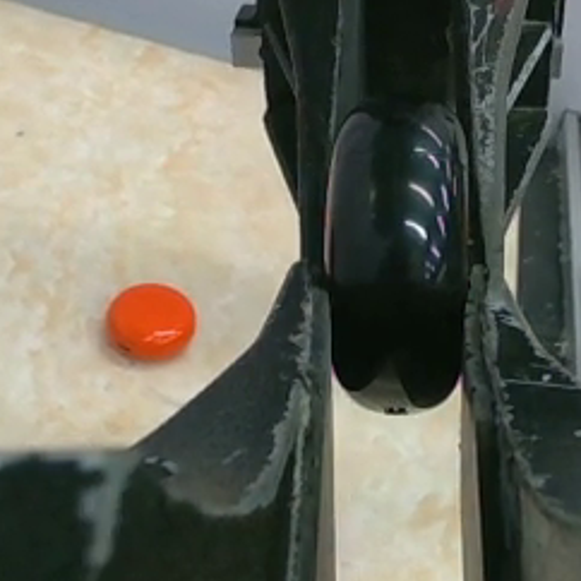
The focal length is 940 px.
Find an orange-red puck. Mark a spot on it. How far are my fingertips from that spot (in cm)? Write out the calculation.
Where the fingertips would meet: pixel (407, 290), depth: about 14.9 cm
Orange-red puck: pixel (152, 318), depth: about 51.5 cm
Forward = object depth - fingertip depth = 51.5 - 14.9 = 36.6 cm
Right of the fingertips: about -13.8 cm
Down from the fingertips: about 6.2 cm
Distance = sqrt(forward^2 + right^2 + down^2) = sqrt(36.6^2 + (-13.8)^2 + 6.2^2) = 39.6 cm
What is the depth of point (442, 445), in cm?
51.9
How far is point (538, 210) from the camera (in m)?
0.735
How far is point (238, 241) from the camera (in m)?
0.613
